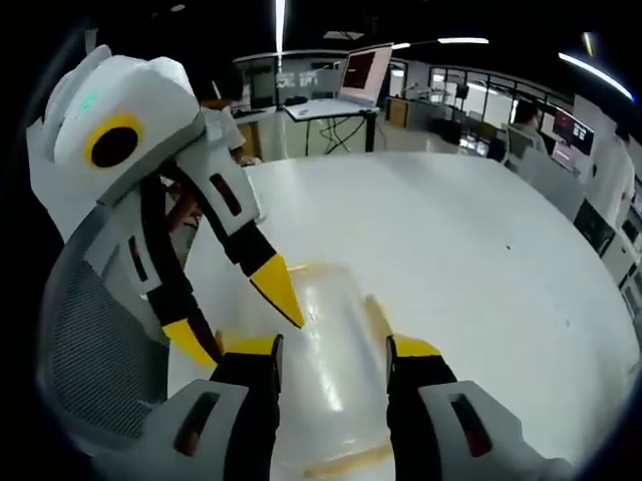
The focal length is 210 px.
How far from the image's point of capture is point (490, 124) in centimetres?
323.7

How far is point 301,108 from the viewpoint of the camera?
62.9 centimetres

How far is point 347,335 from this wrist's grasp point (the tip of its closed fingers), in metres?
0.10

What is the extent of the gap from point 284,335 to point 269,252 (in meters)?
0.15

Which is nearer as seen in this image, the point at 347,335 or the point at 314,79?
the point at 347,335

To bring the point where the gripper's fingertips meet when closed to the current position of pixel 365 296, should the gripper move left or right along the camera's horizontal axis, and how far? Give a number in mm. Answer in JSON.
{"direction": "right", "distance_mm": 34}

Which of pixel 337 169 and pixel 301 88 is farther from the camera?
pixel 301 88

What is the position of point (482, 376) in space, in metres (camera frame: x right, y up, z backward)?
(0.177, -0.152, -0.162)

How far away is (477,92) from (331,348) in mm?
5919

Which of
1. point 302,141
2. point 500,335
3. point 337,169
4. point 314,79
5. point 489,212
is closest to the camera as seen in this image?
point 500,335

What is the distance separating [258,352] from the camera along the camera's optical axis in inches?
3.39

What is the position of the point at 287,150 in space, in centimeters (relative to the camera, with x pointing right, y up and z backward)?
(-62.6, 142.1, -293.7)

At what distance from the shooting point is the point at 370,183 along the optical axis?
479 millimetres

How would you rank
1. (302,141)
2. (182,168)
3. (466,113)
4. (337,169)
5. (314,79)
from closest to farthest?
(182,168) < (337,169) < (302,141) < (466,113) < (314,79)

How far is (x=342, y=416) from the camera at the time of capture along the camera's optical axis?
0.15 metres

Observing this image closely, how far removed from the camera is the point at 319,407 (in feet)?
0.53

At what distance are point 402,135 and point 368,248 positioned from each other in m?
4.35

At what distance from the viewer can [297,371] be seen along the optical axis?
0.19m

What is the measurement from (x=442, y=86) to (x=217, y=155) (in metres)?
6.00

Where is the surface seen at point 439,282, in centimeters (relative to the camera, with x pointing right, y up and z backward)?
(15.7, -5.3, -26.9)

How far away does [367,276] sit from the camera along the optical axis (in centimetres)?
28.2

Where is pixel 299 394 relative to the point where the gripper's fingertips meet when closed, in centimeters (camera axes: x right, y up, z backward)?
(-4.0, -9.2, -4.3)

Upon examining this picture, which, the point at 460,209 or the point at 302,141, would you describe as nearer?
the point at 460,209

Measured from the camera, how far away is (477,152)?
3.38 m

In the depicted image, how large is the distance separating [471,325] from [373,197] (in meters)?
0.31

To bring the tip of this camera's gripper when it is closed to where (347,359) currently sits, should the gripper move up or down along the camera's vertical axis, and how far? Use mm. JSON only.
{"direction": "down", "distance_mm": 64}

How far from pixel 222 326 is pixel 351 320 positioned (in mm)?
158
